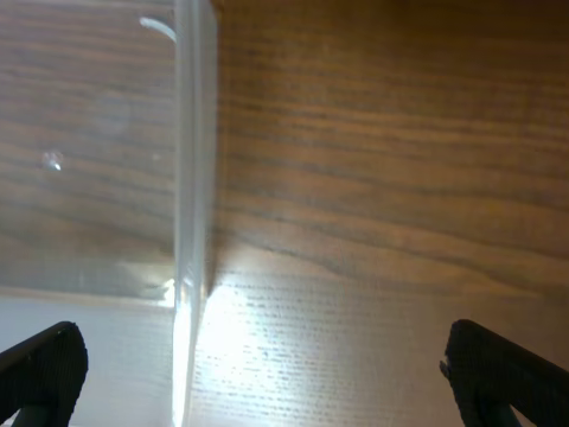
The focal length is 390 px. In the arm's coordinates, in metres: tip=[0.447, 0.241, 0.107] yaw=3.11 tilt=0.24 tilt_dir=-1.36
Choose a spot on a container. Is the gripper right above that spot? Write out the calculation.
Container: pixel (50, 94)
Going straight down, the gripper lands at: (272, 234)
Error right in the image ≈ -0.117 m
Error up in the image ≈ 0.074 m
Image right, in the arm's axes = (cos(yaw), sin(yaw)) = (cos(3.11), sin(3.11)) = (-1.000, 0.032)
Image up, in the arm's axes = (-sin(yaw), cos(yaw)) = (-0.032, -1.000)
Move = error right × image right + error up × image up = -0.117 × (-1.000, 0.032) + 0.074 × (-0.032, -1.000) = (0.115, -0.078) m
Target = tip + move = (0.447, 0.241) + (0.115, -0.078) = (0.562, 0.163) m
Length of the move = √(0.115² + (-0.078)²) = 0.139 m
Lined up (within 0.02 m)? 0.139 ≥ 0.02, so no
